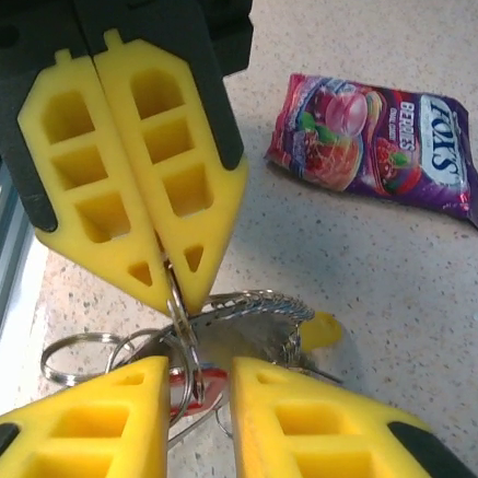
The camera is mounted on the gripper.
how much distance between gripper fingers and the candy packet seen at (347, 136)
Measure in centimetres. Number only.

27.6

